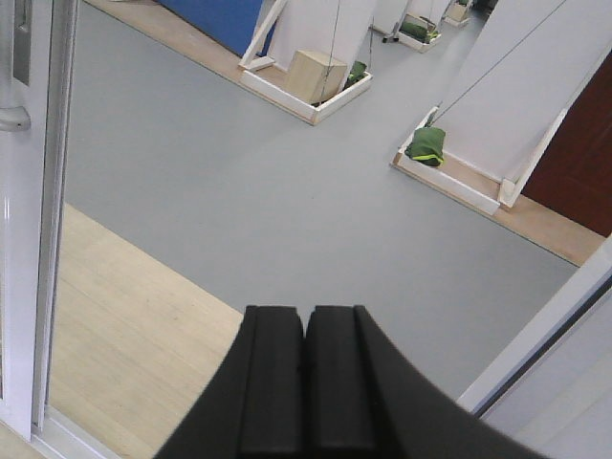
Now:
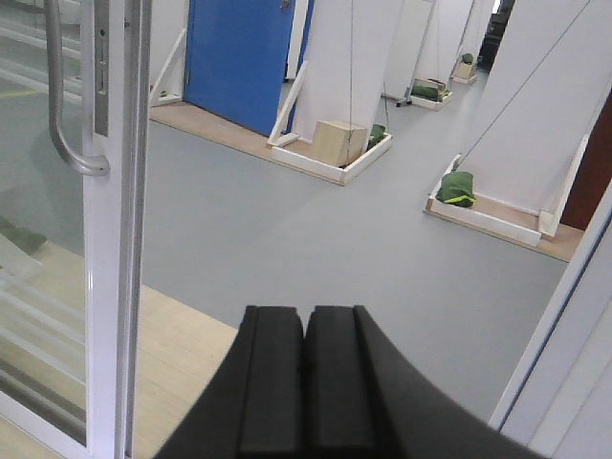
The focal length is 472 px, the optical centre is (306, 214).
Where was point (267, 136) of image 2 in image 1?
[240, 56]
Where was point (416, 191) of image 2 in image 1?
[386, 141]
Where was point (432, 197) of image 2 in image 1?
[401, 151]
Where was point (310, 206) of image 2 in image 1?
[275, 143]
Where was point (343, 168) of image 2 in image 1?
[316, 107]
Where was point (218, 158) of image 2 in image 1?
[183, 74]
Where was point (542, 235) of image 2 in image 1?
[501, 205]
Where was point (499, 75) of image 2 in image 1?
[493, 32]
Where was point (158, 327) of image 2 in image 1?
[92, 262]
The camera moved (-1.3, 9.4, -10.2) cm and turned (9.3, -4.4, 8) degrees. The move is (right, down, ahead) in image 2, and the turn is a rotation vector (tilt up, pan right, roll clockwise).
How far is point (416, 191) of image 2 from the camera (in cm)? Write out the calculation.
In image 1: (386, 141)
Lens distortion: small
With the camera's turn undone = (386, 141) rotated by (-9.3, 4.4, -8) degrees = (417, 205)
Disparity in y = 205 - 191 = 14 px
Pixels from centre = 205 - 214 = -9 px
Depth = (focal length * move down - pixels from centre * move ahead) / disparity = (472 * 9.4 - (-9) * (-10.2)) / 14 = (4436.8 - 91.8) / 14 = 4345 / 14 = 310.4 cm
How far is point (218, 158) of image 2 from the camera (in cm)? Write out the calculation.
In image 1: (183, 74)
Lens distortion: small
With the camera's turn undone = (183, 74) rotated by (-9.3, 4.4, -8) degrees = (212, 171)
Disparity in y = 171 - 158 = 13 px
Pixels from centre = 171 - 214 = -43 px
Depth = (focal length * move down - pixels from centre * move ahead) / disparity = (472 * 9.4 - (-43) * (-10.2)) / 13 = (4436.8 - 438.6) / 13 = 3998.2 / 13 = 307.6 cm
